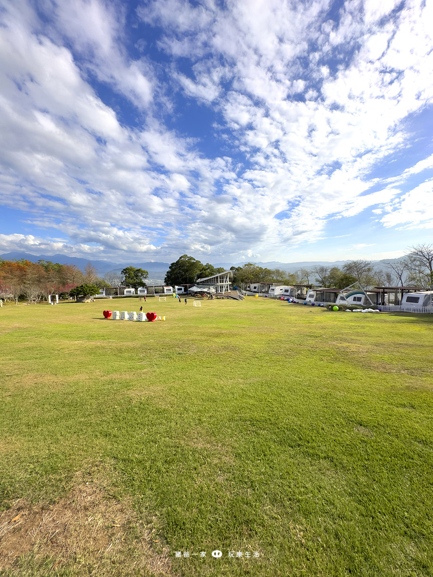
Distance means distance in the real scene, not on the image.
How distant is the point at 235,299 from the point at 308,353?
34.9m

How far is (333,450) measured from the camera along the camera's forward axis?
4031 mm

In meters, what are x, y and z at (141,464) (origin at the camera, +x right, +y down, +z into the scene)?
(-1.24, 2.91, 3.74)

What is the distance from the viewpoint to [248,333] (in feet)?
45.2

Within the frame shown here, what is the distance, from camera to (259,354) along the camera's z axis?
9.51 m

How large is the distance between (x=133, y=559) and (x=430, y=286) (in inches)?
1692

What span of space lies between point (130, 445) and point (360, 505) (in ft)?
12.1

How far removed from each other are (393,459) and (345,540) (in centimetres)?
187

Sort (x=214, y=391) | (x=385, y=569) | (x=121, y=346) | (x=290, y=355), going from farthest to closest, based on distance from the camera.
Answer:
(x=121, y=346) → (x=290, y=355) → (x=214, y=391) → (x=385, y=569)

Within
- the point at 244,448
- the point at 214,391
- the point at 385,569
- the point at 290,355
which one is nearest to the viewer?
the point at 385,569

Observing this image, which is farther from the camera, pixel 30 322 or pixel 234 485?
pixel 30 322

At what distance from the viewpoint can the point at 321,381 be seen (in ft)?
22.5

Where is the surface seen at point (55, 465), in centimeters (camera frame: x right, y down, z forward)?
(-267, 292, 375)

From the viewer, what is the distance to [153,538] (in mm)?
2668

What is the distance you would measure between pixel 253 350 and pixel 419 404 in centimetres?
567

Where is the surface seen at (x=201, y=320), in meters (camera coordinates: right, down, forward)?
(-1.23, 2.76, 19.20)

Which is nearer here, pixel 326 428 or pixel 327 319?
pixel 326 428

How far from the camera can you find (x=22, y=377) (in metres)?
7.34

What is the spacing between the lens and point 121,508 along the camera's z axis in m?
3.04

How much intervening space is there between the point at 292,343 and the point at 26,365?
36.8ft

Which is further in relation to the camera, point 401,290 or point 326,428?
point 401,290

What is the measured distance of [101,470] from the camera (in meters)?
3.65

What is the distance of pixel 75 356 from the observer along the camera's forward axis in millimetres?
9461
